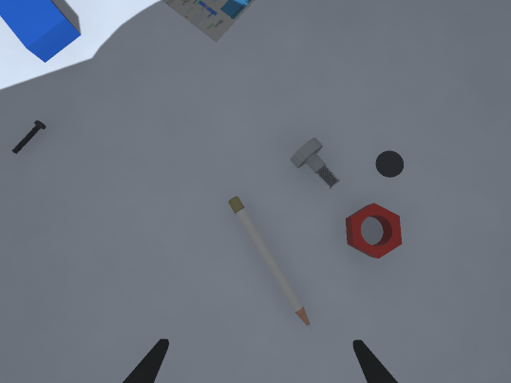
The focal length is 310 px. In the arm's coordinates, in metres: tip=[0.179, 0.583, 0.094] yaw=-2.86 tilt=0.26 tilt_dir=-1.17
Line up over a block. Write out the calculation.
Block: pixel (23, 6)
Going straight down, the gripper lands at: (264, 304)
Gap right in the picture ≈ -0.224 m
Gap up in the picture ≈ 0.269 m
Picture right, in the arm's axes = (cos(yaw), sin(yaw)) = (cos(-2.86), sin(-2.86)) = (-0.961, -0.278)
Picture up, in the arm's axes = (-sin(yaw), cos(yaw)) = (0.278, -0.961)
Move = gap right * picture right + gap up * picture up = -0.224 * (-0.961, -0.278) + 0.269 * (0.278, -0.961) = (0.290, -0.196) m
Target = tip + move = (0.179, 0.583) + (0.290, -0.196) = (0.469, 0.387) m
Length of the move = sqrt(0.290^2 + (-0.196)^2) = 0.350 m
Lined up already (within 0.02 m)? 0.350 >= 0.02, so no
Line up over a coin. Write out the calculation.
Coin: pixel (389, 163)
Going straight down, the gripper lands at: (264, 304)
Gap right in the picture ≈ 0.111 m
Gap up in the picture ≈ 0.121 m
Picture right, in the arm's axes = (cos(yaw), sin(yaw)) = (cos(-2.86), sin(-2.86)) = (-0.961, -0.278)
Picture up, in the arm's axes = (-sin(yaw), cos(yaw)) = (0.278, -0.961)
Move = gap right * picture right + gap up * picture up = 0.111 * (-0.961, -0.278) + 0.121 * (0.278, -0.961) = (-0.073, -0.147) m
Target = tip + move = (0.179, 0.583) + (-0.073, -0.147) = (0.106, 0.436) m
Length of the move = sqrt((-0.073)^2 + (-0.147)^2) = 0.164 m
Lined up already (within 0.02 m)? 0.164 >= 0.02, so no
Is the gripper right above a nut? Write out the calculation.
Nut: pixel (387, 226)
Going straight down, the gripper lands at: (264, 304)
Gap right in the picture ≈ 0.102 m
Gap up in the picture ≈ 0.065 m
Picture right, in the arm's axes = (cos(yaw), sin(yaw)) = (cos(-2.86), sin(-2.86)) = (-0.961, -0.278)
Picture up, in the arm's axes = (-sin(yaw), cos(yaw)) = (0.278, -0.961)
Move = gap right * picture right + gap up * picture up = 0.102 * (-0.961, -0.278) + 0.065 * (0.278, -0.961) = (-0.080, -0.091) m
Target = tip + move = (0.179, 0.583) + (-0.080, -0.091) = (0.099, 0.492) m
Length of the move = sqrt((-0.080)^2 + (-0.091)^2) = 0.121 m
Lined up (within 0.02 m)? 0.121 >= 0.02, so no
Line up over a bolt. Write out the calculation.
Bolt: pixel (313, 161)
Going straight down, the gripper lands at: (264, 304)
Gap right in the picture ≈ 0.042 m
Gap up in the picture ≈ 0.119 m
Picture right, in the arm's axes = (cos(yaw), sin(yaw)) = (cos(-2.86), sin(-2.86)) = (-0.961, -0.278)
Picture up, in the arm's axes = (-sin(yaw), cos(yaw)) = (0.278, -0.961)
Move = gap right * picture right + gap up * picture up = 0.042 * (-0.961, -0.278) + 0.119 * (0.278, -0.961) = (-0.007, -0.126) m
Target = tip + move = (0.179, 0.583) + (-0.007, -0.126) = (0.172, 0.457) m
Length of the move = sqrt((-0.007)^2 + (-0.126)^2) = 0.126 m
Lined up already (within 0.02 m)? 0.126 >= 0.02, so no
